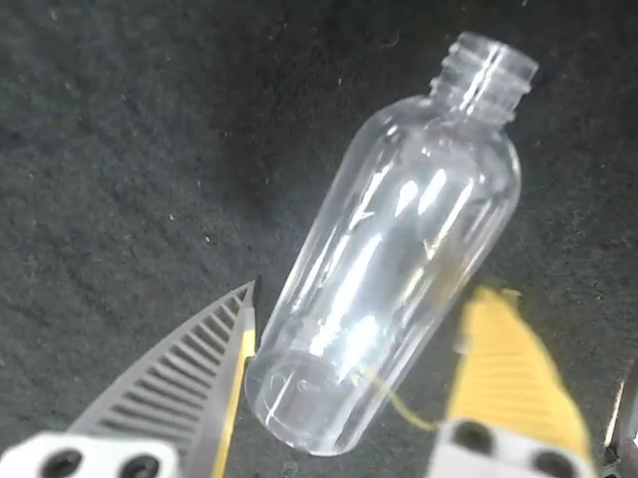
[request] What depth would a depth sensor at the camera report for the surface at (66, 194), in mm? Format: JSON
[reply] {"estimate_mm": 140}
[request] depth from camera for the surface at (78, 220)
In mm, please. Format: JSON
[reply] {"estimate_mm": 144}
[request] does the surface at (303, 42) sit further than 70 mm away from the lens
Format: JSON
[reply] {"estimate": true}
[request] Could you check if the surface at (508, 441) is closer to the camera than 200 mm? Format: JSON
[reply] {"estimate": true}
